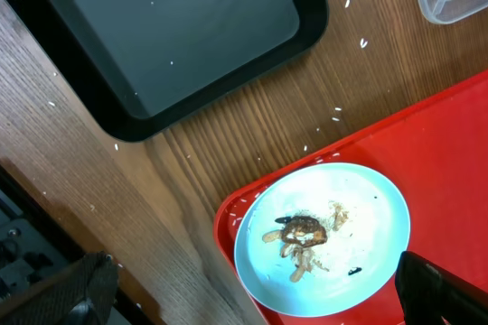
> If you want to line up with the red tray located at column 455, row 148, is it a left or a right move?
Going by the photo, right.
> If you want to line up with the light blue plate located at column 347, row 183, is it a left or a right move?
Going by the photo, right.
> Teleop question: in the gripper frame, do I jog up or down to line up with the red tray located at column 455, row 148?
Shift down.
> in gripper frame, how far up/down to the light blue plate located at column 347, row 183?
Move 0.075 m down.
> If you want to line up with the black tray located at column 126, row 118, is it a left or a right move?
Going by the photo, left.
